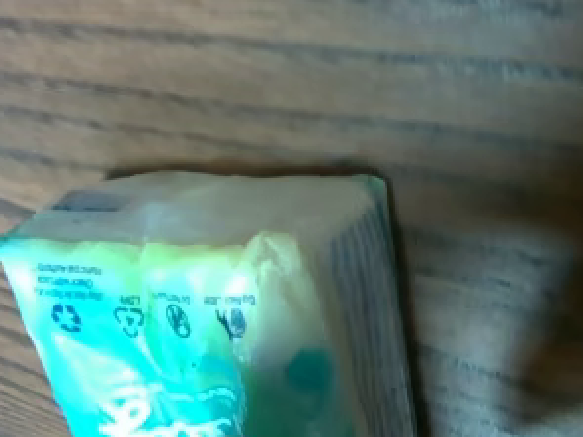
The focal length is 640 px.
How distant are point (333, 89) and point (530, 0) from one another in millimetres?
28

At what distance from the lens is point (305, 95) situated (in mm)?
91

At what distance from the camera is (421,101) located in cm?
8.4

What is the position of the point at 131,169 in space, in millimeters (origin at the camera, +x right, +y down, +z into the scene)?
(-26, -8, 110)

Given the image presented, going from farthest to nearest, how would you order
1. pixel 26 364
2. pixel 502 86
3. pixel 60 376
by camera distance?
pixel 26 364, pixel 60 376, pixel 502 86

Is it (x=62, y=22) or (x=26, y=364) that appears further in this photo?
(x=26, y=364)

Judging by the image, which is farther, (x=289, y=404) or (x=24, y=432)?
(x=24, y=432)

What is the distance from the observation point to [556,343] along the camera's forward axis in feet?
0.292

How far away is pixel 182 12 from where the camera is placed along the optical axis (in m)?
0.095

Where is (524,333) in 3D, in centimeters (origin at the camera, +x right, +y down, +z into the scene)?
(3.4, 1.7, 9.1)

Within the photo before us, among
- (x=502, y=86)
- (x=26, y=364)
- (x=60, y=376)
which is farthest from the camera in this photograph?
(x=26, y=364)

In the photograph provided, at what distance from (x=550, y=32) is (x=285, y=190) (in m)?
0.041

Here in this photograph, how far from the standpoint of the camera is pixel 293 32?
0.289ft

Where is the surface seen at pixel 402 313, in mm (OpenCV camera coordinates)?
(17, 15, 98)

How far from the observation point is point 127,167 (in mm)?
110

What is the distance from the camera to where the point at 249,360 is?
3.19 inches

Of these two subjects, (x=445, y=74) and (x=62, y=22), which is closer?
(x=445, y=74)

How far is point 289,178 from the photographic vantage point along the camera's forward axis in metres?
0.096

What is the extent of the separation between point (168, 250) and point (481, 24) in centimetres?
4.8

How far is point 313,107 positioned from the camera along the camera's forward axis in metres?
0.091

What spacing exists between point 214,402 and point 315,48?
0.050m

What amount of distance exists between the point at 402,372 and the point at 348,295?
23 millimetres

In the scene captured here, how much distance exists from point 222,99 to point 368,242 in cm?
3.1
